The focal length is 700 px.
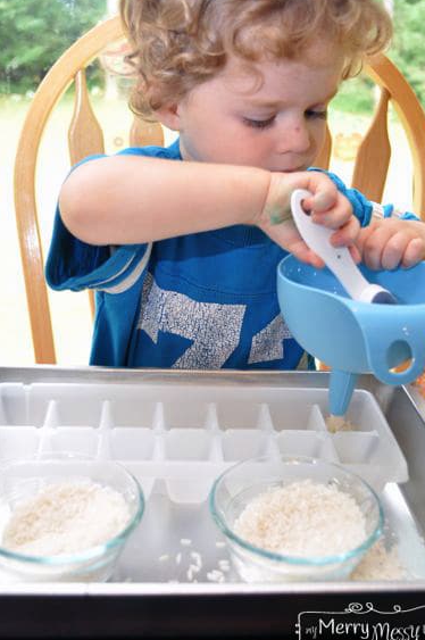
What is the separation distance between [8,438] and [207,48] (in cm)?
47

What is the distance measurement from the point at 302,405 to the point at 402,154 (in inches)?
82.9

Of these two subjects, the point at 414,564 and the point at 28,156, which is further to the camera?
the point at 28,156

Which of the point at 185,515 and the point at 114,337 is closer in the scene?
the point at 185,515

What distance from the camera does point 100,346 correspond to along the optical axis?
106cm

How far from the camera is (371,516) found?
0.58 m

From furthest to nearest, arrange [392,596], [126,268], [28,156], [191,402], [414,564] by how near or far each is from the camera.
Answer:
[28,156]
[126,268]
[191,402]
[414,564]
[392,596]

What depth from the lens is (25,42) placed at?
2067 millimetres

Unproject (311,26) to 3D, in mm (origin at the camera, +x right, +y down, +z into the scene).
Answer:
(108, -320, 755)

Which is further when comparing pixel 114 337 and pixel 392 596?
pixel 114 337

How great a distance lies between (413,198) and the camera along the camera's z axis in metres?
1.26

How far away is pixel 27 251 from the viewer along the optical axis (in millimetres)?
1172

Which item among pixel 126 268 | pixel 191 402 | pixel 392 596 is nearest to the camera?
pixel 392 596

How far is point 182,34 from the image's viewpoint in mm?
811

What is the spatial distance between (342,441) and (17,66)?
1776 mm

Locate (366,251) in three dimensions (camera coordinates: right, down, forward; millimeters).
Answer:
(161, -71, 723)

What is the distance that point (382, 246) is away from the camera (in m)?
0.72

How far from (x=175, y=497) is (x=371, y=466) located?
7.6 inches

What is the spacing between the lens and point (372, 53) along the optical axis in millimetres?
962

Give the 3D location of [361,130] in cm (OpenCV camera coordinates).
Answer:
(52, -66, 241)

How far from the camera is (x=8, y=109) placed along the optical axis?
6.97 feet

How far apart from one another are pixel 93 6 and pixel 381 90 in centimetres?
113

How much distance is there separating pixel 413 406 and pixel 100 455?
0.34 metres
